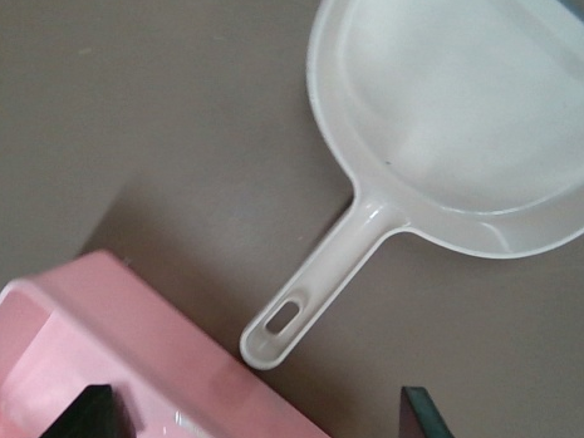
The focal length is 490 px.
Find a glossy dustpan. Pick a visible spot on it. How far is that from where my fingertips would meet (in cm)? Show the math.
Where the fingertips would meet: pixel (257, 415), depth ~ 16.4 cm
Glossy dustpan: pixel (489, 131), depth ~ 32.7 cm
Forward = object depth - fingertip depth = 32.7 - 16.4 = 16.3 cm
Right of the fingertips ~ 14.6 cm
Down from the fingertips ~ -13.0 cm
Total distance = sqrt(forward**2 + right**2 + down**2) = sqrt(16.3**2 + 14.6**2 + (-13.0)**2) = 25.5 cm
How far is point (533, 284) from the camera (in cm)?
35.6
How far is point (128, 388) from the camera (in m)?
0.44
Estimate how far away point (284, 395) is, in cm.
41.6
